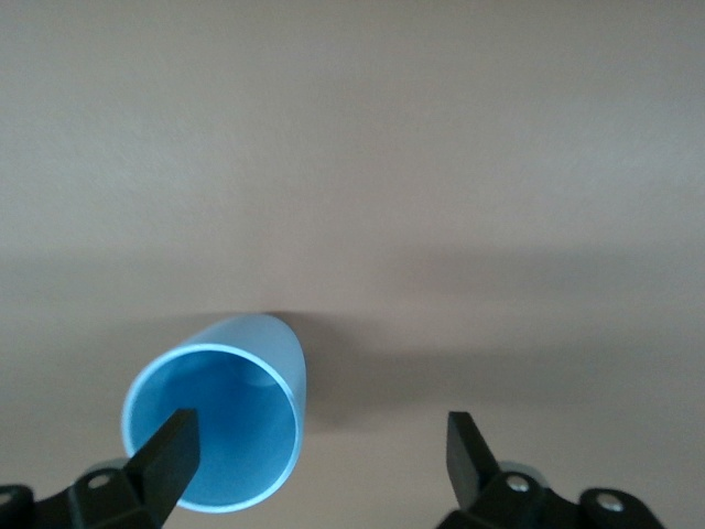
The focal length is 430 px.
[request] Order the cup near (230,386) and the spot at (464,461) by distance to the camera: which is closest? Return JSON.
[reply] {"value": "spot at (464,461)"}
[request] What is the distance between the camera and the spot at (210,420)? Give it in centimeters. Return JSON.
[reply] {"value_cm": 23.7}
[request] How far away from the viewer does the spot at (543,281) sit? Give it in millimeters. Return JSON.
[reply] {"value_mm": 276}
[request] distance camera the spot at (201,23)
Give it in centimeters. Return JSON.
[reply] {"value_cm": 25.4}
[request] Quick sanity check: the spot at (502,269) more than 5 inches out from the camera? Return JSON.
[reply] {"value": true}
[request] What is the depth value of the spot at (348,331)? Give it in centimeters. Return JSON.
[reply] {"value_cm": 28.0}
